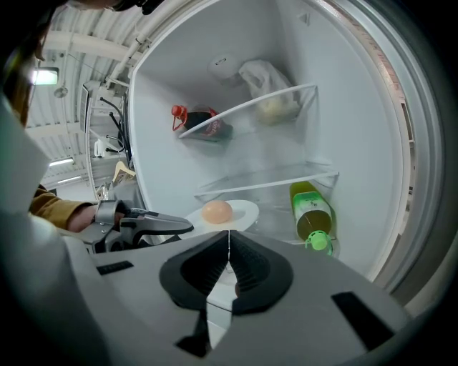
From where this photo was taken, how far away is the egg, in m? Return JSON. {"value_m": 0.172}
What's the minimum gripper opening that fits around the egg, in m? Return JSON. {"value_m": 0.051}
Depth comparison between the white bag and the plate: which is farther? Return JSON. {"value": "white bag"}
